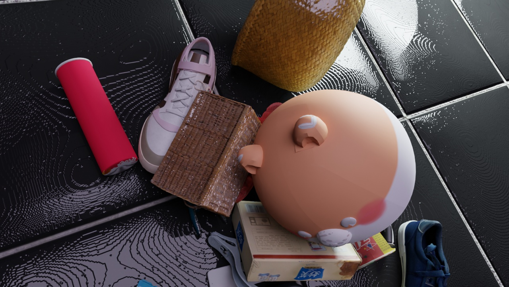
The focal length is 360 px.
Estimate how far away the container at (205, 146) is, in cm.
65.4
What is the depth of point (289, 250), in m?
0.663
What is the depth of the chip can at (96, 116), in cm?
68.8
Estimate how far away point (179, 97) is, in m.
0.644
